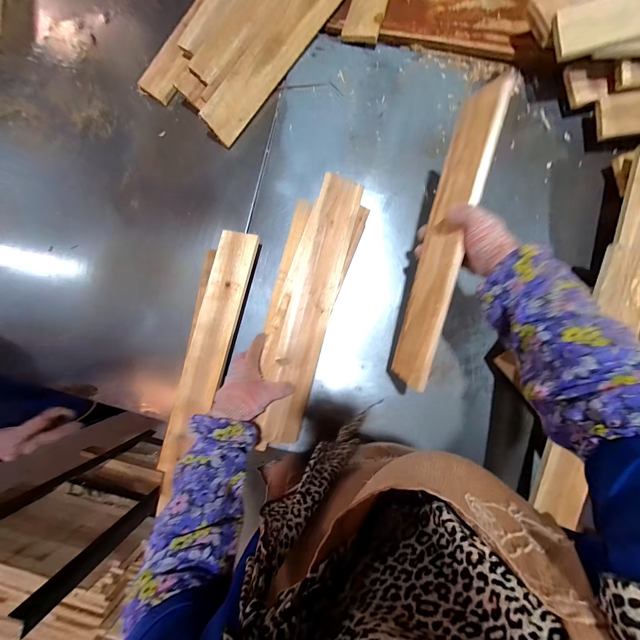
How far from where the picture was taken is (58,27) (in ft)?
1.802

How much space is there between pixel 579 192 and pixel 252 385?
788mm

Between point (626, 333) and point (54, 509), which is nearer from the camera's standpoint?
point (626, 333)

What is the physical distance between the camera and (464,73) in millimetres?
600

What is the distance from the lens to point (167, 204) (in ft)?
2.046

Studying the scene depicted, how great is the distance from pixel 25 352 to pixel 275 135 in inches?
30.98

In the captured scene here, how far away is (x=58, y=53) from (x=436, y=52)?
794mm

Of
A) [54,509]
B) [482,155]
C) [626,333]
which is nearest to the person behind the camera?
[626,333]

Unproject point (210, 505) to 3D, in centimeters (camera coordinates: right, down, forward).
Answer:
(-14.1, 24.0, 35.5)

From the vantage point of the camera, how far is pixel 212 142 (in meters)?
0.600

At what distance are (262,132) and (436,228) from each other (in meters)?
0.463

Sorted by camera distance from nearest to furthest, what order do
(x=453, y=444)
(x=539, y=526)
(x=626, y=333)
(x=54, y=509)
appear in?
(x=539, y=526) → (x=626, y=333) → (x=453, y=444) → (x=54, y=509)

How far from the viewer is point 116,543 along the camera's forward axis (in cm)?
70.2

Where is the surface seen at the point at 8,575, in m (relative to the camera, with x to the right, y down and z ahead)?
(-0.829, 0.681, 0.732)

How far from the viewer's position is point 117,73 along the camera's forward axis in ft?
2.016

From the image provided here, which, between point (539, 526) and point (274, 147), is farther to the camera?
point (274, 147)

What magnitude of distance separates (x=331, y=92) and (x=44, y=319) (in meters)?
0.896

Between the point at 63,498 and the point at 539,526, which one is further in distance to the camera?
the point at 63,498

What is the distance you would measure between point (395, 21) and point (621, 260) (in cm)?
65.7

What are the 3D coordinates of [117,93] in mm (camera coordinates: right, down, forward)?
(-440, -492, 596)

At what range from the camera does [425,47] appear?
0.611 meters

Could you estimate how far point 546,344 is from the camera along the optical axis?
1.067ft

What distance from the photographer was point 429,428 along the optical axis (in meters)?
0.556
